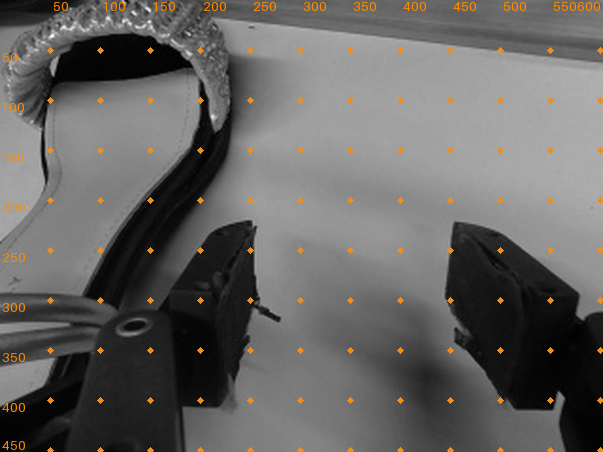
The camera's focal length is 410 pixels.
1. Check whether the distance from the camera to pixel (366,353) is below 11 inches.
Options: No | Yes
Yes
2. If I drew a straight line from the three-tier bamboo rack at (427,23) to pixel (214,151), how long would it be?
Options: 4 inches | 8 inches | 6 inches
4 inches
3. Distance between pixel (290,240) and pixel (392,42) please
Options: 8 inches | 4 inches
4 inches
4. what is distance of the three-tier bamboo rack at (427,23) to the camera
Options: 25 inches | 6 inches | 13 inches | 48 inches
6 inches
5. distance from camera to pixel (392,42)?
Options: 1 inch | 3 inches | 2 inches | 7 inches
7 inches
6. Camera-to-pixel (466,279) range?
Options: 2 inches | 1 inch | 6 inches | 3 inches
3 inches
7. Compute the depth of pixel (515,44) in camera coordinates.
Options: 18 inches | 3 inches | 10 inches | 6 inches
6 inches
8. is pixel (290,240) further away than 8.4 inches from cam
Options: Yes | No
No
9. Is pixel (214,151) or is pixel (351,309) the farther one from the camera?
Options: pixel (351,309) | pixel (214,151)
pixel (214,151)
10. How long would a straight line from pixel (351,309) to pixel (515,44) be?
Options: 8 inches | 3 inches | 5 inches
5 inches
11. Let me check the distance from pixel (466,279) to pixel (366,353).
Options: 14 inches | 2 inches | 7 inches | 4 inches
2 inches
